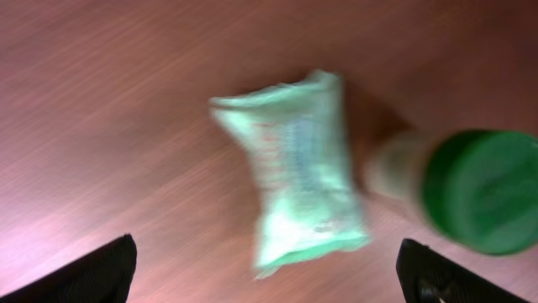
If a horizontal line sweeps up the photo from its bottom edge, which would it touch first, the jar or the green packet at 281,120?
the jar

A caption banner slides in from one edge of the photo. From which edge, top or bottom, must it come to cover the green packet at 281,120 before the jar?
top

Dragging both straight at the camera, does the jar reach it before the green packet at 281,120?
yes

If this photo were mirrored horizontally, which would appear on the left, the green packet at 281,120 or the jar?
the jar

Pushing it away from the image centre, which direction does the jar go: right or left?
right

